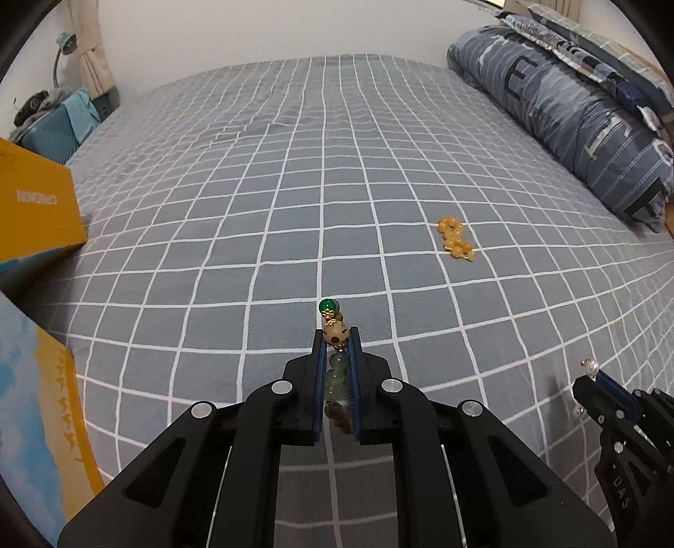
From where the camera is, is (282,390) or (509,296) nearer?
(282,390)

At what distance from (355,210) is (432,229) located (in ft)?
0.250

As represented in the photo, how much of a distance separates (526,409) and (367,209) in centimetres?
22.2

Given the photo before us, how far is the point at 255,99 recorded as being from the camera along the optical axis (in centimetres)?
52.6

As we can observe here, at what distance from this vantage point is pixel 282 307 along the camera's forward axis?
0.579 feet

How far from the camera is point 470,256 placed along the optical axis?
0.679ft

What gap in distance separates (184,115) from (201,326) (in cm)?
65.7

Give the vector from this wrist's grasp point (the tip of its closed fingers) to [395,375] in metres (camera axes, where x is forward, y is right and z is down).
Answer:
(0.015, 0.037, 0.025)

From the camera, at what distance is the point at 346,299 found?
0.181 metres

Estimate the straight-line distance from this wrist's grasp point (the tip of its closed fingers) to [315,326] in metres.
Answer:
0.039

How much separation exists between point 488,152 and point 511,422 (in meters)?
0.439

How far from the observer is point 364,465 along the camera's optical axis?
0.375 ft

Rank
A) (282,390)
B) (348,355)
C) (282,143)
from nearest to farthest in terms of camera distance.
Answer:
1. (282,390)
2. (348,355)
3. (282,143)

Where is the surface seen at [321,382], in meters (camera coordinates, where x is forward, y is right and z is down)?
(0.081, -0.005, 0.035)

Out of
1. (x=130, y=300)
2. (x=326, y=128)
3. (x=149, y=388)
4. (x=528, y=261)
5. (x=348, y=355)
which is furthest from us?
(x=326, y=128)

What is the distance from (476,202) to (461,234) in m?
0.078

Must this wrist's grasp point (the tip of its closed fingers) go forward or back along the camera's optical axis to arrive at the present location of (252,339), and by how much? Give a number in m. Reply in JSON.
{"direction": "forward", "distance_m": 0.030}

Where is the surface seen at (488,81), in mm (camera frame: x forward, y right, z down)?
(545, 494, -633)

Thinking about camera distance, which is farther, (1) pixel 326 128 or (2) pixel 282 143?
(1) pixel 326 128

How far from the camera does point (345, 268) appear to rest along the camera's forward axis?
0.199m

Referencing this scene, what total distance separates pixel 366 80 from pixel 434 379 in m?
0.774

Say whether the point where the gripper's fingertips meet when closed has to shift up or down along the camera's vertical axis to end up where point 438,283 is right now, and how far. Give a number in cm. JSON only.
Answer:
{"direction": "up", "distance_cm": 3.0}

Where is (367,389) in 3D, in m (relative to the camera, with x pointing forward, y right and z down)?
(0.075, 0.010, 0.035)

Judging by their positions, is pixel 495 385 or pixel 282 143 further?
pixel 282 143

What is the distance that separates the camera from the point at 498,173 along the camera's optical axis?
0.321 m

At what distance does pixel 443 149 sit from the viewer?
361mm

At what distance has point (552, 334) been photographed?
0.158m
